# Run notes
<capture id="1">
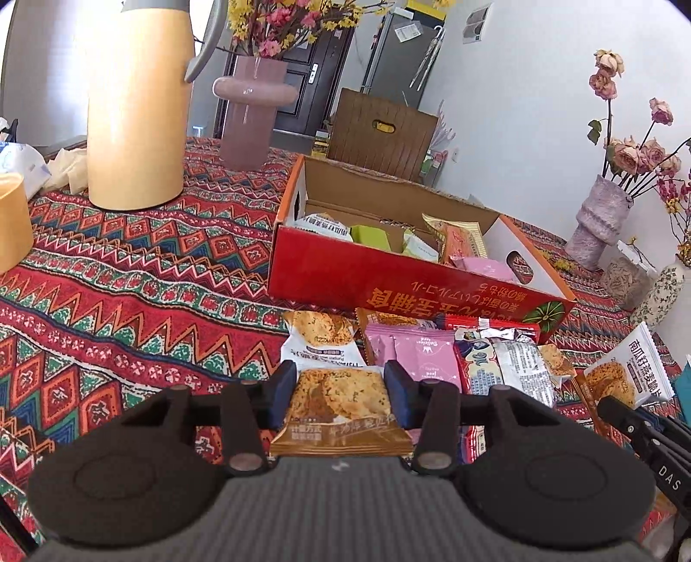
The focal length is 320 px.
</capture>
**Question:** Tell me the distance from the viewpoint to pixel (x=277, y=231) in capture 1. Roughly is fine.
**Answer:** Pixel (x=277, y=231) in capture 1 has a depth from the camera of 0.24 m.

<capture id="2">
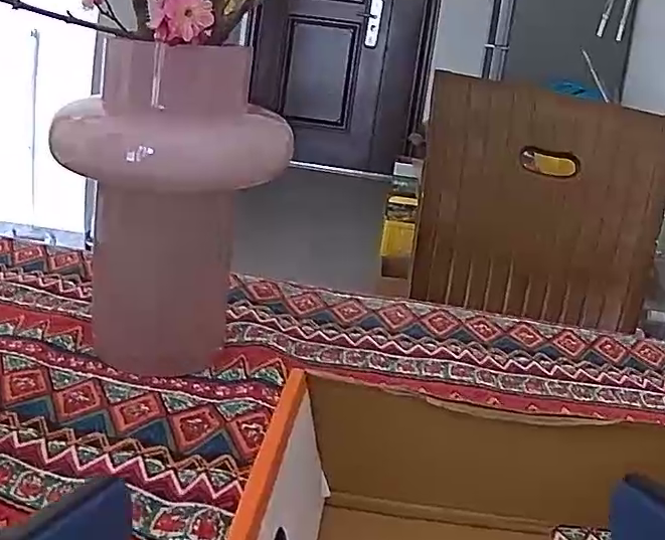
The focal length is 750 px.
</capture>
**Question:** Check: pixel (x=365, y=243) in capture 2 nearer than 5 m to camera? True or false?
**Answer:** True.

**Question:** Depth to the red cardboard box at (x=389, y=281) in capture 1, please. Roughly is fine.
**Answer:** The picture puts the red cardboard box at (x=389, y=281) in capture 1 at a depth of 0.26 m.

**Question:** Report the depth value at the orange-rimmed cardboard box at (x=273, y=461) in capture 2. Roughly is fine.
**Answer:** From where the picture was taken, the orange-rimmed cardboard box at (x=273, y=461) in capture 2 is about 0.26 m away.

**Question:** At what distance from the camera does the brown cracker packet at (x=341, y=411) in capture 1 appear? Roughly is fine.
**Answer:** The distance between the camera and the brown cracker packet at (x=341, y=411) in capture 1 comes out to 0.13 m.

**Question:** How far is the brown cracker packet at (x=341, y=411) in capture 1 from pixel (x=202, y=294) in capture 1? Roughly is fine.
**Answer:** The Euclidean distance from the brown cracker packet at (x=341, y=411) in capture 1 to pixel (x=202, y=294) in capture 1 measures 0.17 m.

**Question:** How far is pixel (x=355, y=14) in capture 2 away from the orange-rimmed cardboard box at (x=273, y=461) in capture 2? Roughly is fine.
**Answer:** The distance of pixel (x=355, y=14) in capture 2 from the orange-rimmed cardboard box at (x=273, y=461) in capture 2 is about 4.59 m.

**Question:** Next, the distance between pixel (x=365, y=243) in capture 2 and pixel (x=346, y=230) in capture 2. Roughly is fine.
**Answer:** Measured point to point, pixel (x=365, y=243) in capture 2 and pixel (x=346, y=230) in capture 2 are 0.19 m apart.

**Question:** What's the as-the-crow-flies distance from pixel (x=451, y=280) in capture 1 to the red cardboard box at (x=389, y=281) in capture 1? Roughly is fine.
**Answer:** Measured in 3D, the distance from pixel (x=451, y=280) in capture 1 to the red cardboard box at (x=389, y=281) in capture 1 is 0.05 m.

